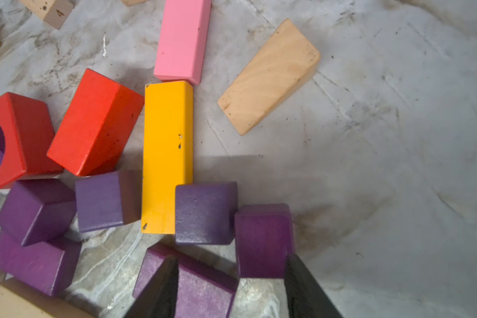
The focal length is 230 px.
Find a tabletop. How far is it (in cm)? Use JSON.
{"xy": [439, 112], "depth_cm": 13.1}
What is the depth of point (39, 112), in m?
0.17
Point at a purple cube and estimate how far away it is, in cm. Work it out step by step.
Location: (264, 239)
Endpoints: (235, 242), (293, 240)
Span in pixels = sqrt((293 - 235)^2 + (242 - 240)^2) = 58 px
Real span: about 2.9 cm
Depth = focal length * real span / span in pixels = 230 * 2.9 / 58 = 11.5 cm
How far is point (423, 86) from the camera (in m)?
0.13
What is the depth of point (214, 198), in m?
0.12
